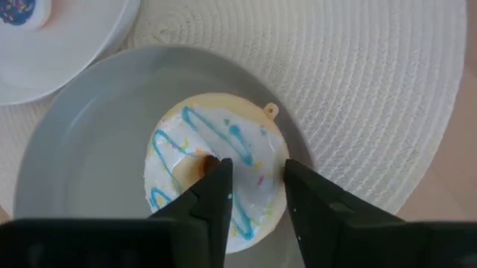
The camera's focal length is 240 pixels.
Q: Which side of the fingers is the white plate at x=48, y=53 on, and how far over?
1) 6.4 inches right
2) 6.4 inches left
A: 2)
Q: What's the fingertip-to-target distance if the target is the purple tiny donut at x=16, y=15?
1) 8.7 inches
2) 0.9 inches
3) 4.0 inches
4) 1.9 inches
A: 1)
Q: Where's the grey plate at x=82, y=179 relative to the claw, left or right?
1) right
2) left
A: 2)
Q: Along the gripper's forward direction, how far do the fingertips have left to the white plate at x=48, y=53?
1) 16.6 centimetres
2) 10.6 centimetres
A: 2)
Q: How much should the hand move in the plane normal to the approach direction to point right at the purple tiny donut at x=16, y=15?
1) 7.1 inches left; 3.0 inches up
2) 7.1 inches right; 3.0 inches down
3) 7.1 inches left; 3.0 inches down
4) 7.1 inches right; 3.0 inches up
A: 1)
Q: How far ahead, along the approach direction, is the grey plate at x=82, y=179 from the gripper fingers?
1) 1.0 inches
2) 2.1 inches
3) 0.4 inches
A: 2)
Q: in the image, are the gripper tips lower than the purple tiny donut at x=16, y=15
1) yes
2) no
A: 1)
